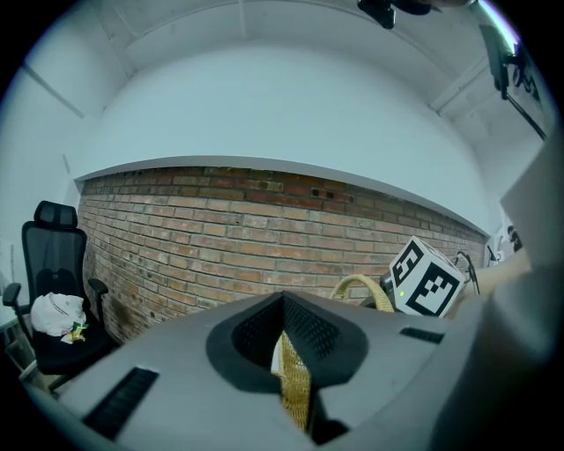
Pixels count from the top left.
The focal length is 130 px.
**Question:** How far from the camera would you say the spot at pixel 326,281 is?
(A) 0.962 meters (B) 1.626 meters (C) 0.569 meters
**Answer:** (C) 0.569 meters

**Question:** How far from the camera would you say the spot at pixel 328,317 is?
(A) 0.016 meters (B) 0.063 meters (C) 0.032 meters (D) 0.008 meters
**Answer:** (B) 0.063 meters

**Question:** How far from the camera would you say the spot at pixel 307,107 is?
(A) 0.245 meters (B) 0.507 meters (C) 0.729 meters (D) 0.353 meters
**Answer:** (B) 0.507 meters

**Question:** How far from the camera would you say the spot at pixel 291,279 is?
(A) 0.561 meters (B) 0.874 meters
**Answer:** (A) 0.561 meters

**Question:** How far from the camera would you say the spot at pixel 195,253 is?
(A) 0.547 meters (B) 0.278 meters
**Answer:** (A) 0.547 meters

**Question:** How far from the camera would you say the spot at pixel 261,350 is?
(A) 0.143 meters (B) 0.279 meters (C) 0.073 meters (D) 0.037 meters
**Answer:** (C) 0.073 meters

